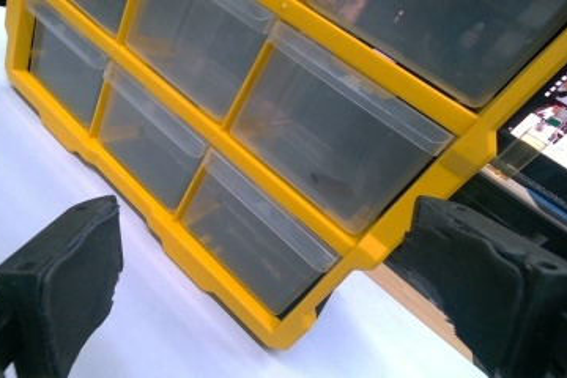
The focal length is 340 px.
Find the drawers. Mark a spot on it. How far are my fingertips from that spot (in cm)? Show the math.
Where the fingertips would meet: at (262, 215), depth ≈ 11.2 cm
Drawers: at (257, 229), depth ≈ 24.9 cm
Ahead = object depth - fingertip depth = 24.9 - 11.2 = 13.7 cm
Right of the fingertips ≈ 0.7 cm
Down from the fingertips ≈ 2.0 cm
Total distance = √(ahead² + right² + down²) = √(13.7² + 0.7² + 2.0²) = 13.9 cm
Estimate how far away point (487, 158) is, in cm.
15.9
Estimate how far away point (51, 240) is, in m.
0.071
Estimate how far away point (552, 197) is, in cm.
114.2
